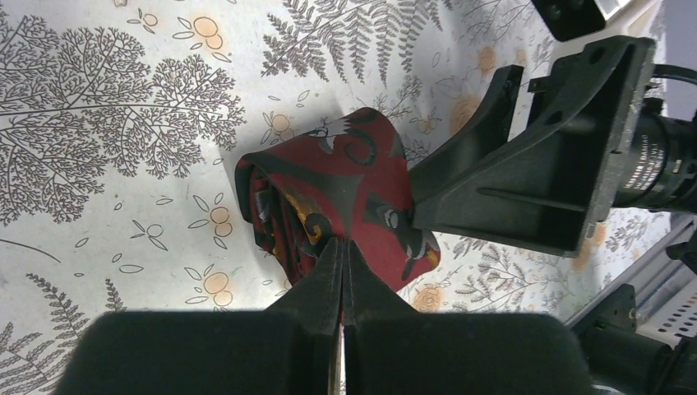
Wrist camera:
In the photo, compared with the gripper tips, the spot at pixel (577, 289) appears lower.
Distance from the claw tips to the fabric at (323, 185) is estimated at 27mm.
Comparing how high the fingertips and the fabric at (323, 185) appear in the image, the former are lower.
